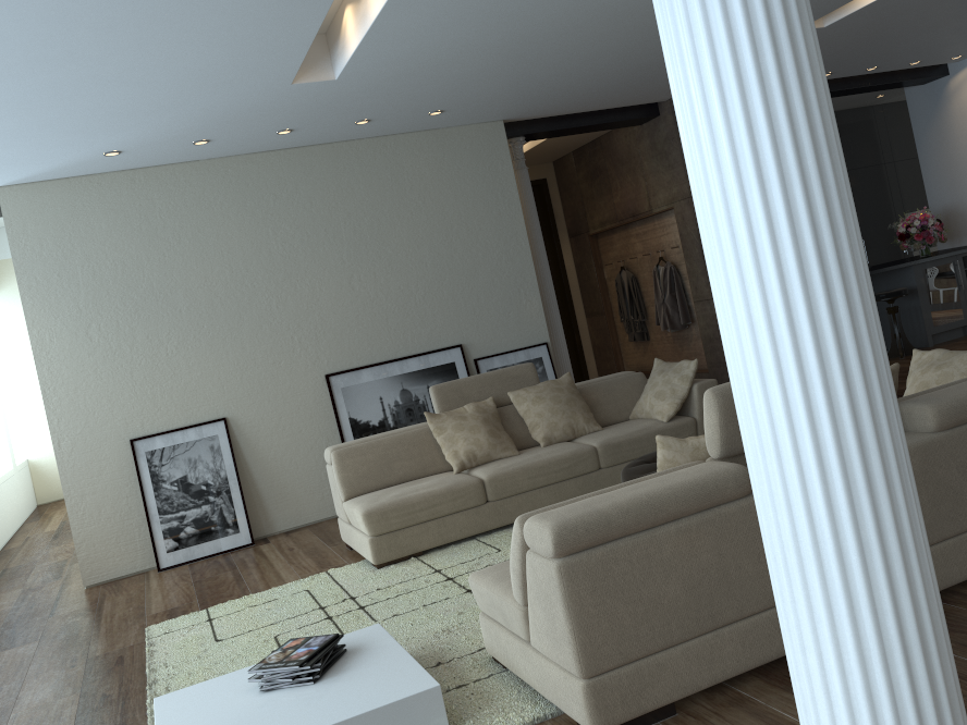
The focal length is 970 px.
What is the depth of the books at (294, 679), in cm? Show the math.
Opposite edges: (259, 683), (322, 673)
Physical span ≈ 24.2 cm
Apparent span = √((322 - 259)² + (683 - 673)²) = 64 px
Distance = focal length · physical span / apparent span = 970 · 24.2 / 64 = 366.8 cm
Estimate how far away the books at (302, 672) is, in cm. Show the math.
Opposite edges: (259, 685), (345, 652)
Physical span ≈ 35.2 cm
Apparent span = √((345 - 259)² + (685 - 652)²) = 92 px
Distance = focal length · physical span / apparent span = 970 · 35.2 / 92 = 371.1 cm
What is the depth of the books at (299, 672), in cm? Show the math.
Opposite edges: (260, 685), (345, 651)
Physical span ≈ 34.6 cm
Apparent span = √((345 - 260)² + (685 - 651)²) = 92 px
Distance = focal length · physical span / apparent span = 970 · 34.6 / 92 = 364.8 cm
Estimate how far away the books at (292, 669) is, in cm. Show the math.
Opposite edges: (258, 677), (330, 650)
Physical span ≈ 29.1 cm
Apparent span = √((330 - 258)² + (677 - 650)²) = 77 px
Distance = focal length · physical span / apparent span = 970 · 29.1 / 77 = 366.6 cm
